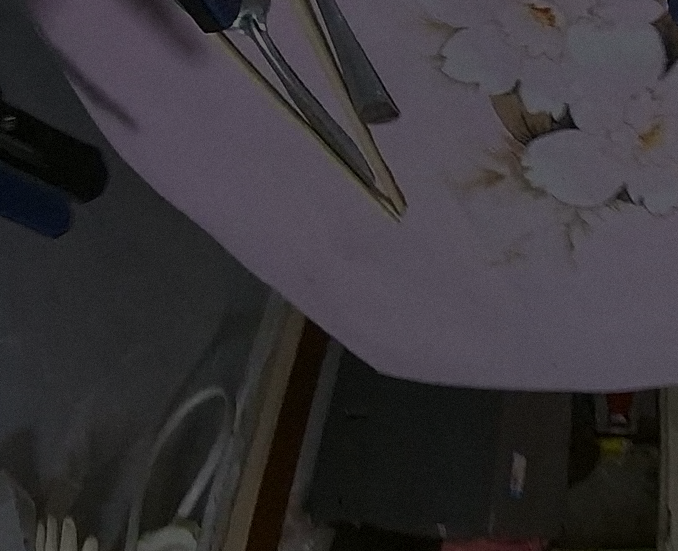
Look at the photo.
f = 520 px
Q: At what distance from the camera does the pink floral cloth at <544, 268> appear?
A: Roughly 10.8 inches.
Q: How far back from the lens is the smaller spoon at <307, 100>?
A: Roughly 8.5 inches.
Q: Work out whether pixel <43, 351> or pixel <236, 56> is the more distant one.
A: Pixel <43, 351>.
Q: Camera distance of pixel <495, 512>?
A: Roughly 37.8 inches.
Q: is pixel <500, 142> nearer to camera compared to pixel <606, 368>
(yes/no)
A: Yes.
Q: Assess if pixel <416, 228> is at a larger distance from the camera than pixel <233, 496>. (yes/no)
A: No.
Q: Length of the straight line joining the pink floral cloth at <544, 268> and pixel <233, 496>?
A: Roughly 31.0 inches.
